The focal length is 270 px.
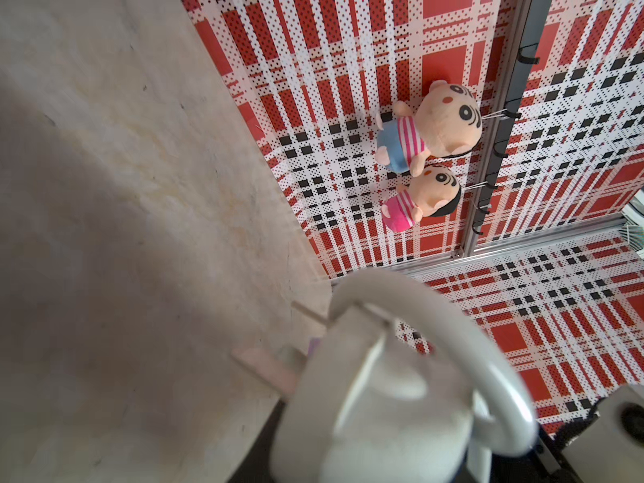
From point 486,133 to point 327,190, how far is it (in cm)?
36.2

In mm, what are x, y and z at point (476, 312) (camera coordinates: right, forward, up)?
(466, 768, -200)

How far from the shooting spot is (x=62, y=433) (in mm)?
141

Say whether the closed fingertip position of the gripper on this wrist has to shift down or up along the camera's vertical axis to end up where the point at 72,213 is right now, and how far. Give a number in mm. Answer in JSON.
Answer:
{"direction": "up", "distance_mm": 64}

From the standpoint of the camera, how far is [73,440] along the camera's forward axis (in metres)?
0.14

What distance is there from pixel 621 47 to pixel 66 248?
75.7 centimetres

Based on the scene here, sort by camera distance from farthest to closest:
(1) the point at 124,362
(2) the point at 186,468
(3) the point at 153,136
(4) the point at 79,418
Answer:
(3) the point at 153,136 → (2) the point at 186,468 → (1) the point at 124,362 → (4) the point at 79,418

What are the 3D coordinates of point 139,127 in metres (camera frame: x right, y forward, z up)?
(-0.141, 0.228, 0.083)

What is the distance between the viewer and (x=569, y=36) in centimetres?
39.3

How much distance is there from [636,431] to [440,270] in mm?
743

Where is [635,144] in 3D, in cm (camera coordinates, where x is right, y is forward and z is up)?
(73.8, 55.8, 21.5)

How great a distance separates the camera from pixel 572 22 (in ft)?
1.25

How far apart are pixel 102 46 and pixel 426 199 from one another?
1.624 feet

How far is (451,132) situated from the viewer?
15.78 inches

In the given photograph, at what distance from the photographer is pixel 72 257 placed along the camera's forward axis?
0.16 metres

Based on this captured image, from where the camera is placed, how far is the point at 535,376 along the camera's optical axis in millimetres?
649

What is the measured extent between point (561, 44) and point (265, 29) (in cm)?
47.5

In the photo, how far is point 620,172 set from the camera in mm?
625

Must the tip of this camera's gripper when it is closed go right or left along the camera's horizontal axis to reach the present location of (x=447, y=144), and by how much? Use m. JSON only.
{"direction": "right", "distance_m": 0.192}

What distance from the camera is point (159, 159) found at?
9.55 inches

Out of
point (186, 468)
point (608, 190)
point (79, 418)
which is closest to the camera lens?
point (79, 418)

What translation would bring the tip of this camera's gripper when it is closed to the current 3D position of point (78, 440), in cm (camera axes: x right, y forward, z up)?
(-12.7, 5.0, -4.1)

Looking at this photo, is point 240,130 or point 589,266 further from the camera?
point 589,266

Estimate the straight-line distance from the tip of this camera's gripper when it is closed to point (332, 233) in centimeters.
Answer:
67.8

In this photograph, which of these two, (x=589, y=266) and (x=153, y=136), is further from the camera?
(x=589, y=266)

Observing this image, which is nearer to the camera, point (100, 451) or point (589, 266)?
point (100, 451)

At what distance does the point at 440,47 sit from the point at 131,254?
48.8 cm
